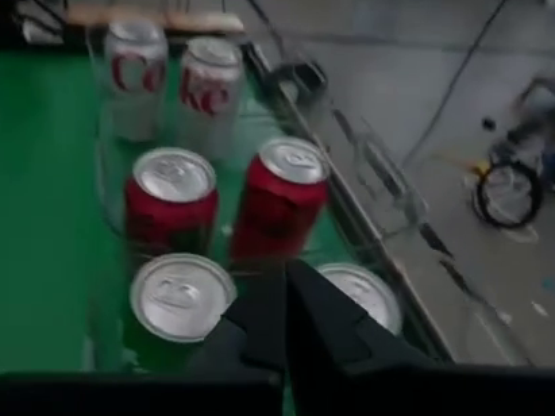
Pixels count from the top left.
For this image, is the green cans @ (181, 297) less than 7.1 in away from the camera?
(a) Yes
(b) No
(b) No
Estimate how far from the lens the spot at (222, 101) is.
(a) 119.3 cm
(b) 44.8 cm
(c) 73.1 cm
(b) 44.8 cm
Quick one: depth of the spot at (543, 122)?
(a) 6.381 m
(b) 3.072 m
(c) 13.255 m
(b) 3.072 m
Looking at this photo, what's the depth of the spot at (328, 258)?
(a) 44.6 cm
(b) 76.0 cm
(a) 44.6 cm
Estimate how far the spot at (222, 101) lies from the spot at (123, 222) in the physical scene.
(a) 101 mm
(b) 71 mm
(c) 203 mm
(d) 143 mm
(c) 203 mm
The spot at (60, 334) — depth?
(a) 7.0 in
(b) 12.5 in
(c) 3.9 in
(b) 12.5 in
